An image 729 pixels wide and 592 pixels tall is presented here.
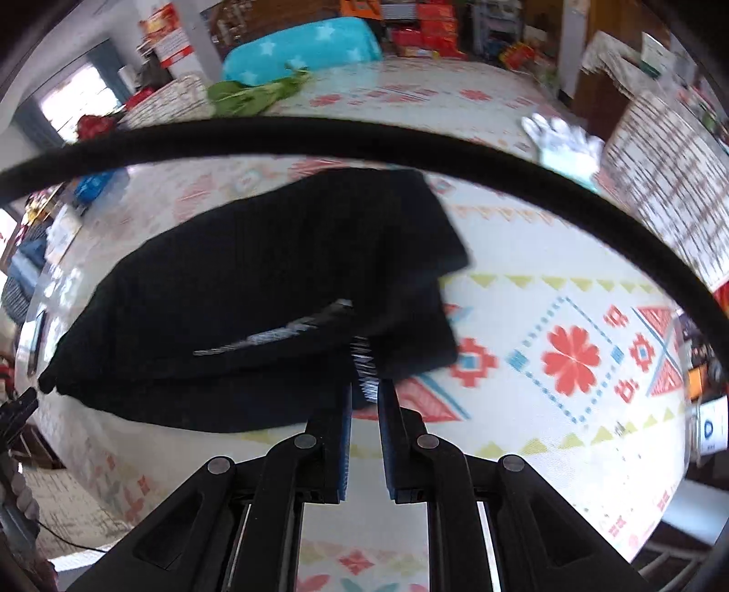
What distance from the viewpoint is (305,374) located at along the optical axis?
6.56 inches

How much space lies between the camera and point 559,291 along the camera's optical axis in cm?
17.7

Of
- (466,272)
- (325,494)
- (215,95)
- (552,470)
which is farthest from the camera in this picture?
(215,95)

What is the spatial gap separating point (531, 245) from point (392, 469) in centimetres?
20.9

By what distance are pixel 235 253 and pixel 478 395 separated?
0.669 feet

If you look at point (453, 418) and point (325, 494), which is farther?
point (453, 418)

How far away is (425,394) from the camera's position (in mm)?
167

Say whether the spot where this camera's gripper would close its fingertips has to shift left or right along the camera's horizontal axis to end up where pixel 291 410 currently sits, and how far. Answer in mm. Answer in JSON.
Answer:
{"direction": "left", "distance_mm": 43}

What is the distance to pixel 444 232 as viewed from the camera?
16.2cm

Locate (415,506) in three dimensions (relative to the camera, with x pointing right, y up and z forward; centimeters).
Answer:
(3.5, -11.8, 14.1)

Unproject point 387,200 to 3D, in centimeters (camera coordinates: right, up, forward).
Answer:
(2.0, 7.7, 17.8)

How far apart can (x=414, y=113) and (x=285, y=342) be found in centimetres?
33.1

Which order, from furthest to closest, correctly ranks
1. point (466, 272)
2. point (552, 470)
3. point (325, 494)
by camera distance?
1. point (466, 272)
2. point (552, 470)
3. point (325, 494)

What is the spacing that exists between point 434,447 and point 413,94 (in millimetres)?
453

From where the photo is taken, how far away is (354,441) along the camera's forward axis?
16.3 cm

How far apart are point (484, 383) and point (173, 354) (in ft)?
0.772

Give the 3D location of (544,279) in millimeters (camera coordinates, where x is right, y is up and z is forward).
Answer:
(144, 27, 183)

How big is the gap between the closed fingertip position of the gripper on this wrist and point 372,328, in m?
0.044

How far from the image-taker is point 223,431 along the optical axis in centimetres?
17.2

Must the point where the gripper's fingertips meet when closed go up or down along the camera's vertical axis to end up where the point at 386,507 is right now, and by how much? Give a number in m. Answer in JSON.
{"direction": "down", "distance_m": 0.082}

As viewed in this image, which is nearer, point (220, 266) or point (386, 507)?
point (386, 507)

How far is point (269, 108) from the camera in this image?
37.6 cm

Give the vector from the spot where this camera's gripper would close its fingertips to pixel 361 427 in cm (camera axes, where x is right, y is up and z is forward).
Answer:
(0.1, -3.4, 3.6)

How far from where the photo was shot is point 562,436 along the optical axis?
13.8 centimetres

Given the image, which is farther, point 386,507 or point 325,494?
point 386,507

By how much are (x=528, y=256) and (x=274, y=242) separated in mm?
199

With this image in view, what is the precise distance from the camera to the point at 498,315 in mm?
179
